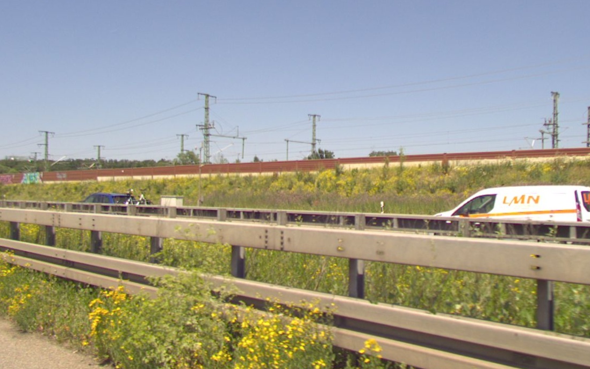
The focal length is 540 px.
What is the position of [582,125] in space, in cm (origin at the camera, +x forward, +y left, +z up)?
(5608, -3084, 613)

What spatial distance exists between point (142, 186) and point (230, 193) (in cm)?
1875

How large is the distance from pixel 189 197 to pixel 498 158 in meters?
29.5

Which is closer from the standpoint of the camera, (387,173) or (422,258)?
(422,258)

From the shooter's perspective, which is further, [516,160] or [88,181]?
[88,181]

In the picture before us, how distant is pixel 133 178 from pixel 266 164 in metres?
25.4

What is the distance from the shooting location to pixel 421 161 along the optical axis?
39173mm

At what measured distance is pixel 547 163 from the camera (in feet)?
104

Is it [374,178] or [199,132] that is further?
[199,132]

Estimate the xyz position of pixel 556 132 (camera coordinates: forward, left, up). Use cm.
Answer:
(6985, -3486, 672)

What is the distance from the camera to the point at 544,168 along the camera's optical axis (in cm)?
3034

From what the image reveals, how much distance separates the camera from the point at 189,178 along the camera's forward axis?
60429 millimetres

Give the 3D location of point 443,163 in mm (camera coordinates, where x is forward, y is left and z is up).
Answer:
(37855, -10633, 1482)

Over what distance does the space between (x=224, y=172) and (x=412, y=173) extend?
80.4ft

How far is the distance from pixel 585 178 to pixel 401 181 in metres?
11.9

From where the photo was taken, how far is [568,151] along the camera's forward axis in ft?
104

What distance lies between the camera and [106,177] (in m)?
74.8

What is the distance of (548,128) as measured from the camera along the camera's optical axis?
7065cm

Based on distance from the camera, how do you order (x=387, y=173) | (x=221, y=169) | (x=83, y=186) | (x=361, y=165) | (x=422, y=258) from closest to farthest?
(x=422, y=258) → (x=387, y=173) → (x=361, y=165) → (x=221, y=169) → (x=83, y=186)

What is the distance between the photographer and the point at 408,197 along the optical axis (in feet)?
112

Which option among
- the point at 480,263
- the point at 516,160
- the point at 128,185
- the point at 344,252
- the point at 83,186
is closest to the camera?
the point at 480,263

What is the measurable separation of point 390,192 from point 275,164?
54.9ft

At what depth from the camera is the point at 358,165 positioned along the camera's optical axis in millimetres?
43352
